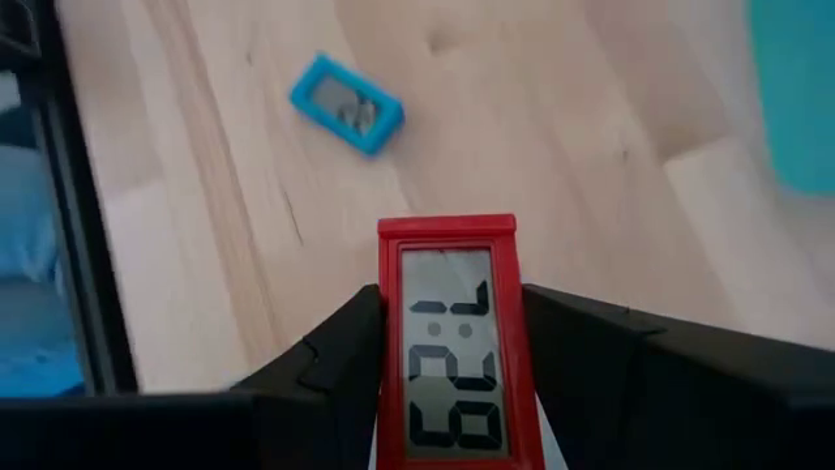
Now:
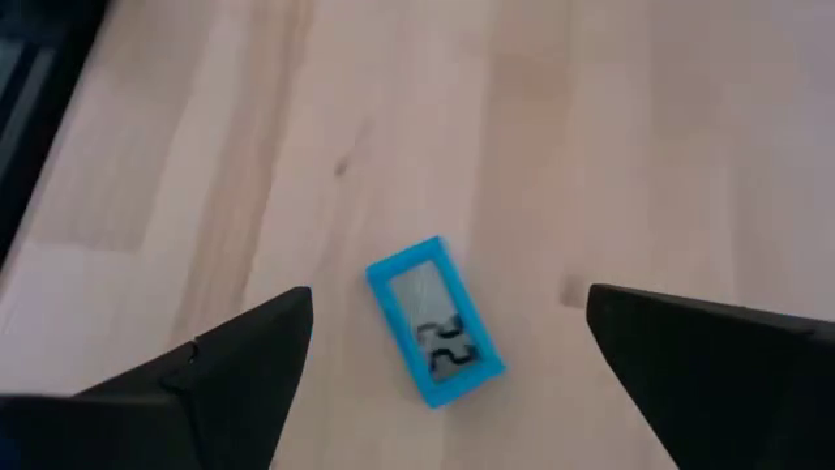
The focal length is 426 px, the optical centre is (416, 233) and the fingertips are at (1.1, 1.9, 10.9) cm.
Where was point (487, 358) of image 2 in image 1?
[386, 105]
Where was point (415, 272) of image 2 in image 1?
[322, 85]
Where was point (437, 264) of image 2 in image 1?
[333, 74]
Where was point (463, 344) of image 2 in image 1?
[370, 106]
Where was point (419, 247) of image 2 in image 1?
[314, 67]
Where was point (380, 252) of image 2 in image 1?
[292, 82]
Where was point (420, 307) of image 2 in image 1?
[334, 101]
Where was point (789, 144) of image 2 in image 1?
out of view
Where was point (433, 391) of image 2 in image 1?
[363, 141]
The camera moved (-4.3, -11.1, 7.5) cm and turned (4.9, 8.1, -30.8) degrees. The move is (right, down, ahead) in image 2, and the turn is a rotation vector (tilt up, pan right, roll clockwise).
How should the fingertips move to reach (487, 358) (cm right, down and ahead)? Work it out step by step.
In image 1: (386, 105)
Lens distortion: small
With the camera's turn undone = (386, 105) rotated by (-4.9, -8.1, 30.8) degrees = (389, 128)
Disparity in y = 128 - 358 = -230 px
Pixels from centre = 128 - 233 = -105 px
Depth = (focal length * move down - pixels from centre * move ahead) / disparity = (426 * (-11.1) - (-105) * 7.5) / (-230) = (-4728.6 - (-787.5)) / (-230) = -3941.1 / (-230) = 17.1 cm
Right of the camera = (x - centre x) * depth / focal length = (487 - 416) * 17.1 / 426 = 2.9 cm
Down from the camera = (y - centre y) * depth / focal length = (358 - 233) * 17.1 / 426 = 5.0 cm
From the fingertips = (right, down, depth) - fingertips = (2.9, 5.0, 17.1) - (1.1, 1.9, 10.9) = (1.8, 3.1, 6.2) cm
If I closed now, would that point be between the fingertips? no
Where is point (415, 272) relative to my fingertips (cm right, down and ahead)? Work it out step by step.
In image 1: (322, 85)
Lens distortion: small
With the camera's turn undone = (322, 85) rotated by (-4.9, -8.1, 30.8) degrees = (344, 77)
Disparity in y = 77 - 272 = -195 px
Pixels from centre = 77 - 233 = -156 px
Depth = (focal length * move down - pixels from centre * move ahead) / disparity = (426 * (-11.1) - (-156) * 7.5) / (-195) = (-4728.6 - (-1170)) / (-195) = -3558.6 / (-195) = 18.2 cm
Right of the camera = (x - centre x) * depth / focal length = (415 - 416) * 18.2 / 426 = 0.0 cm
Down from the camera = (y - centre y) * depth / focal length = (272 - 233) * 18.2 / 426 = 1.7 cm
From the fingertips = (right, down, depth) - fingertips = (0.0, 1.7, 18.2) - (1.1, 1.9, 10.9) = (-1.1, -0.2, 7.3) cm
If I closed now, would that point be between the fingertips? no
